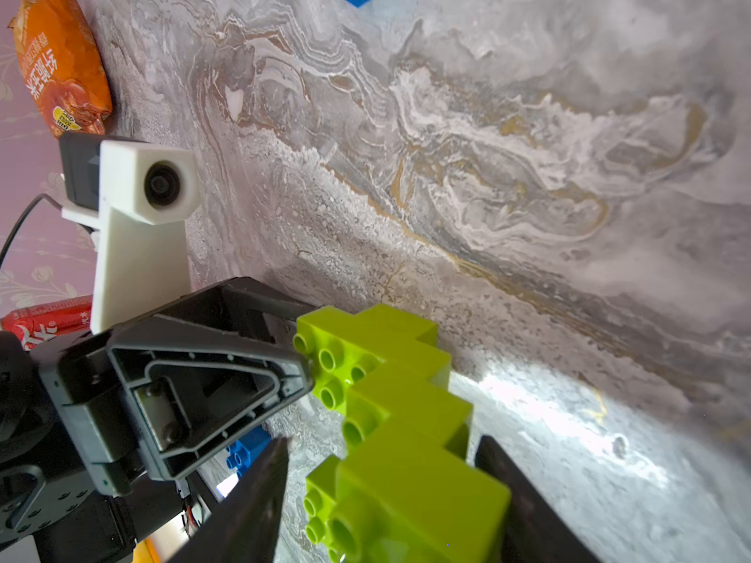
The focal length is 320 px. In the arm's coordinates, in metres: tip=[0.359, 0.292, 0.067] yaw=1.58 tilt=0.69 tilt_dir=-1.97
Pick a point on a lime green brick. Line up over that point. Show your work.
Lime green brick: pixel (387, 395)
Where the gripper would land: (455, 379)
Gap right in the picture ≈ 0.000 m
Gap up in the picture ≈ 0.017 m (as if seen from straight overhead; perspective puts the point's pixel below the landing spot)
Picture right, in the arm's axes = (cos(yaw), sin(yaw)) = (cos(1.58), sin(1.58)) = (-0.009, 1.000)
Picture up, in the arm's axes = (-sin(yaw), cos(yaw)) = (-1.000, -0.009)
Move = gap right × picture right + gap up × picture up = 0.000 × (-0.009, 1.000) + 0.017 × (-1.000, -0.009) = (-0.017, 0.000) m
Goal = tip + move = (0.359, 0.292) + (-0.017, 0.000) = (0.342, 0.292) m
Distance to move = √((-0.017)² + 0.000²) = 0.017 m
Already lined up (within 0.02 m)? 0.017 < 0.02, so yes
